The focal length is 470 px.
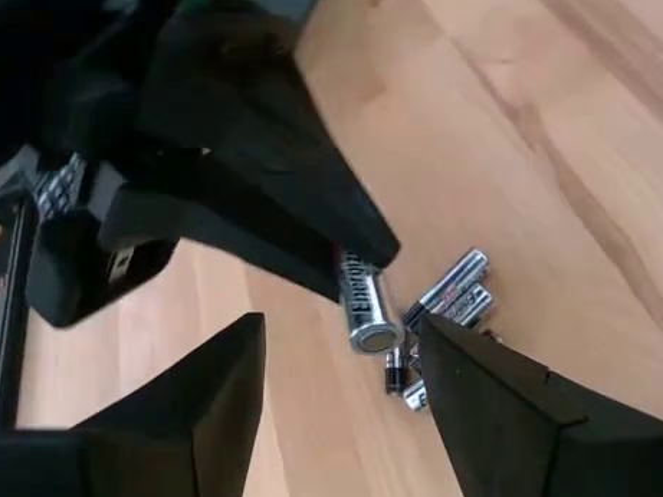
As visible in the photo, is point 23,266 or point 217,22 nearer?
point 217,22

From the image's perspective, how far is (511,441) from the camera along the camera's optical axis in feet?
0.24

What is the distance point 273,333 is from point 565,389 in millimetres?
234

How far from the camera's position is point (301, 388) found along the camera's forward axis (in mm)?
263

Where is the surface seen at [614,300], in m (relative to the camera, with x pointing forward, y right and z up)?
(0.193, 0.115, -0.021)

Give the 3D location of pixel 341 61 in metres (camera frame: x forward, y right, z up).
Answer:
(0.348, 0.007, 0.140)

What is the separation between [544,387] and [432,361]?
4.1 cm

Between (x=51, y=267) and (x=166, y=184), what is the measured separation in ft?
0.19

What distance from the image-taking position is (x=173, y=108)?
11.5 cm

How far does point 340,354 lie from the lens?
0.843ft

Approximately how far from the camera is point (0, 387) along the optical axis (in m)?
0.44

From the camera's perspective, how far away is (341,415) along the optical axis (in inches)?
9.56

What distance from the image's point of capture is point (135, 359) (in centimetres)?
35.8

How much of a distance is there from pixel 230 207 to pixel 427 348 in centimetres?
7.1

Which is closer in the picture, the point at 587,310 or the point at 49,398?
the point at 587,310

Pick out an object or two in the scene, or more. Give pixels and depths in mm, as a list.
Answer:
- held battery (366,306): 121 mm

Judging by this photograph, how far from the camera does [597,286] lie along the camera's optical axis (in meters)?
0.20

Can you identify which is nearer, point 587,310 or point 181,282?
point 587,310
